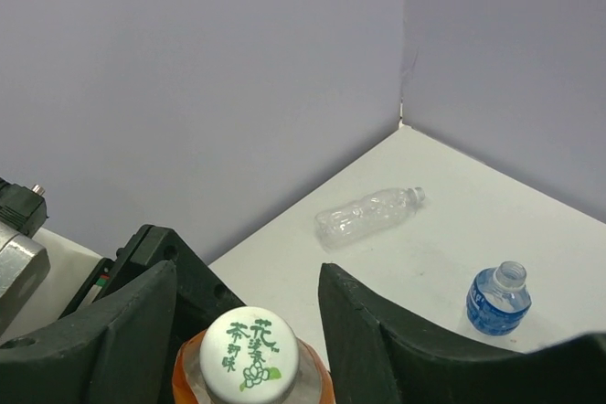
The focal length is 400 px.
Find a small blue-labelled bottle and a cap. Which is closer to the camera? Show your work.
Small blue-labelled bottle: pixel (497, 297), depth ~ 45.0 cm
Cap: pixel (249, 351), depth ~ 11.4 cm
Compare the depths: 11.4 < 45.0
Answer: cap
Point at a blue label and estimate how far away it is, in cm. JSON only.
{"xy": [494, 322], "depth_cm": 46.9}
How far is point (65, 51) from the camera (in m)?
0.46
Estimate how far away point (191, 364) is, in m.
0.15
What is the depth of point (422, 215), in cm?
75.4
